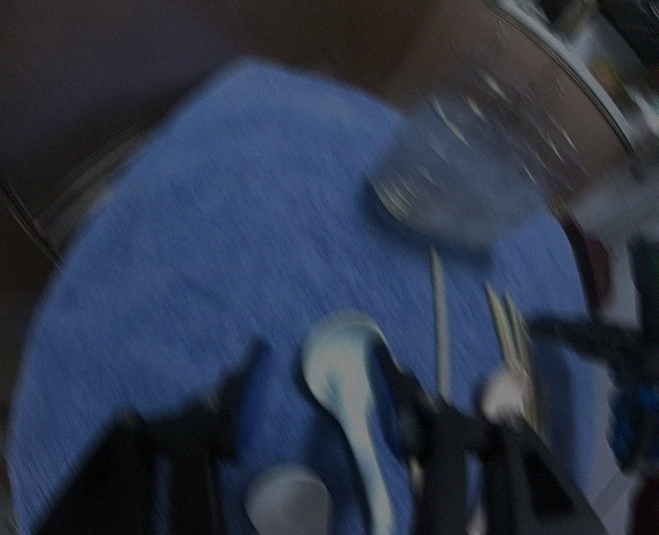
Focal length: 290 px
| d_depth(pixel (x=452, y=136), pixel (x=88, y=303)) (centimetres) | 3.1 |
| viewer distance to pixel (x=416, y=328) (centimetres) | 18.9 |
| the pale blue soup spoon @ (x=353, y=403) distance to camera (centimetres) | 14.6 |
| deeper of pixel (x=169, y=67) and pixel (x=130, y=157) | pixel (x=130, y=157) |
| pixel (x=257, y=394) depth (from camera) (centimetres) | 9.0 |
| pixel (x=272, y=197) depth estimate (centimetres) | 19.2 |
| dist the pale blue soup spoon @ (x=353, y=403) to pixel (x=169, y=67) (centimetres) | 31.5 |
